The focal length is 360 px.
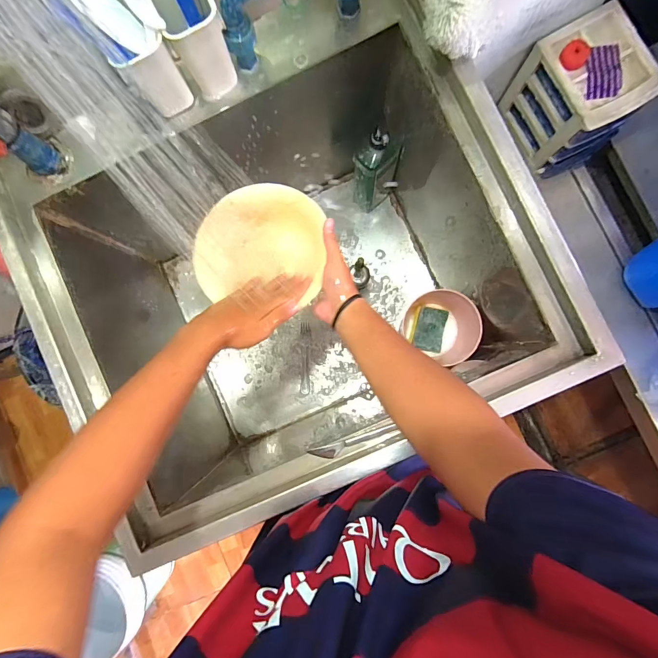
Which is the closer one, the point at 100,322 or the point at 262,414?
the point at 100,322

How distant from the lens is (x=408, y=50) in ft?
1.762

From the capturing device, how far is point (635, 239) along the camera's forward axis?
722mm

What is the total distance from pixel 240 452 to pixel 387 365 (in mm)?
584

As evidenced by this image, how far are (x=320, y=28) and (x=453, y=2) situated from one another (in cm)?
23.1

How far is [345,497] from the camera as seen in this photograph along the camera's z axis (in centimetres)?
40.3

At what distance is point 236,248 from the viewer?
1.819ft

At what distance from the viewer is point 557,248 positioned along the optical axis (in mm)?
465

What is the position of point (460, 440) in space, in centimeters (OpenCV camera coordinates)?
(12.0, 10.4, 33.0)

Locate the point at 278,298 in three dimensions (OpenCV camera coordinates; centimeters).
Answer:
(-6.8, -3.9, 48.4)

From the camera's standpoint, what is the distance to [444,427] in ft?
1.128

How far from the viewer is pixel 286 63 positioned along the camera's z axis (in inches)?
21.39

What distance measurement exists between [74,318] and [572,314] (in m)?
0.695

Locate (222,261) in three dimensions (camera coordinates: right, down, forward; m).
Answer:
(-0.164, -0.101, 0.550)

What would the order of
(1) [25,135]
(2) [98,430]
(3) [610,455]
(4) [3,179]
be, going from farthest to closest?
1. (3) [610,455]
2. (4) [3,179]
3. (1) [25,135]
4. (2) [98,430]

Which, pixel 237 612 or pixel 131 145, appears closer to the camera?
pixel 237 612

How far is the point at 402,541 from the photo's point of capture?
0.304 metres

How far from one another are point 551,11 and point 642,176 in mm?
409

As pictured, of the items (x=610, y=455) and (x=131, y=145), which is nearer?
(x=131, y=145)

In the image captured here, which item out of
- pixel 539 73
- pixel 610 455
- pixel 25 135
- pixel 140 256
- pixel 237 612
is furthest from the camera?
pixel 610 455

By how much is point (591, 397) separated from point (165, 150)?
4.616ft

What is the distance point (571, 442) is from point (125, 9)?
155.1 cm

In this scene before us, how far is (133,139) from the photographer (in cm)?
53.0
